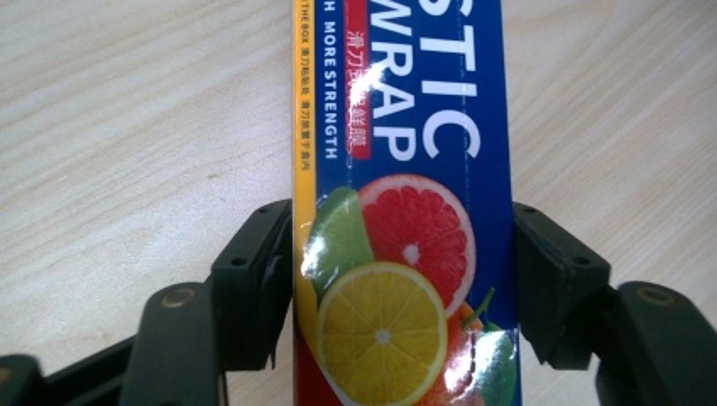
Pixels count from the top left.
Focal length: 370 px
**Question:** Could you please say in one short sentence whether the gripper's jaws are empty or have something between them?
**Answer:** The jaws have a box of plastic wrap between them.

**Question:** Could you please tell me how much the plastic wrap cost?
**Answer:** I can't tell from the photo.

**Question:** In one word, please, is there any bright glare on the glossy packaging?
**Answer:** Yes

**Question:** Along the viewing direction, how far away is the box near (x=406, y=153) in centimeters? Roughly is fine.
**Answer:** 7 centimeters.

